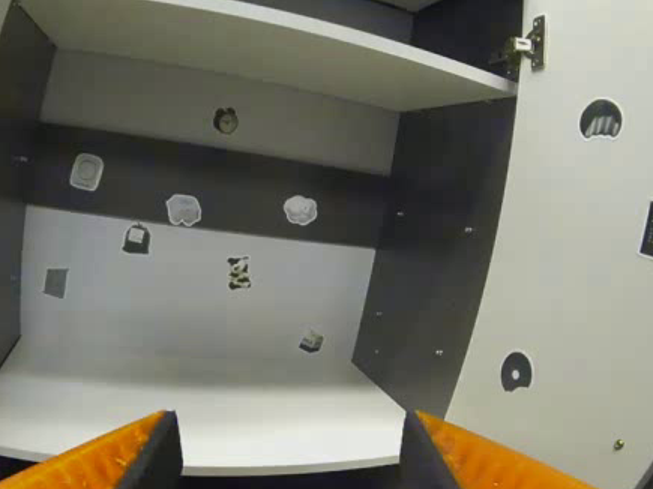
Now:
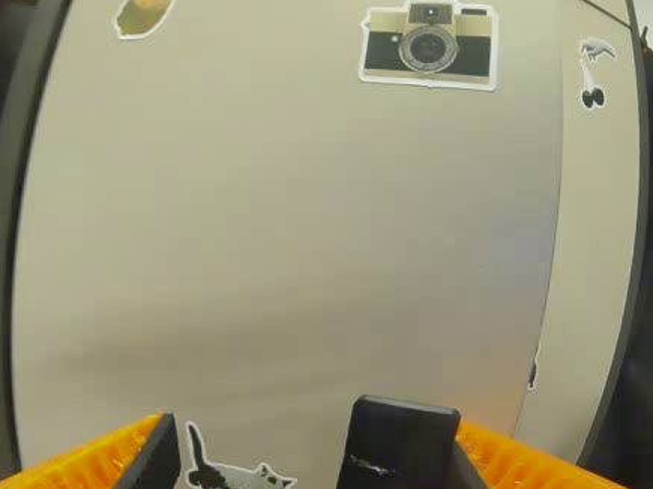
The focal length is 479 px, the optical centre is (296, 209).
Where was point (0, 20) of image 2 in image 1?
out of view
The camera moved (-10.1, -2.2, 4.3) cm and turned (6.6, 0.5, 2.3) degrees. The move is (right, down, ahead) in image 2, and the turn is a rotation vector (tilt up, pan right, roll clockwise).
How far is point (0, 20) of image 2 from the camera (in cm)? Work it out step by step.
Same point in image 1: out of view, so can't triangulate
Depth ≈ 46.3 cm
